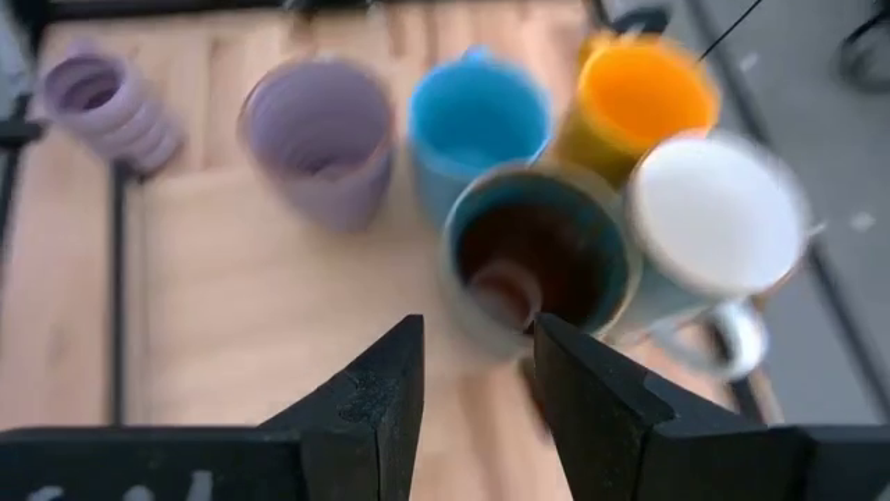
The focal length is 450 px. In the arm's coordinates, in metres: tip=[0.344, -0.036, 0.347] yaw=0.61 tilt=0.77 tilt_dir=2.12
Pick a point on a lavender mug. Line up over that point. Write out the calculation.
Lavender mug: pixel (316, 112)
Going straight down, the gripper lands at: (431, 419)
Gap right in the image: about -0.085 m
Gap up in the image: about 0.174 m
Image right, in the arm's axes = (cos(yaw), sin(yaw)) = (cos(0.61), sin(0.61)) = (0.820, 0.573)
Image up, in the arm's axes = (-sin(yaw), cos(yaw)) = (-0.573, 0.820)
Move = gap right * image right + gap up * image up = -0.085 * (0.820, 0.573) + 0.174 * (-0.573, 0.820) = (-0.169, 0.094) m
Goal = tip + move = (0.344, -0.036) + (-0.169, 0.094) = (0.175, 0.058) m
Distance to move = sqrt((-0.169)^2 + 0.094^2) = 0.193 m
Lined up before moving (within 0.02 m)? 0.193 >= 0.02, so no
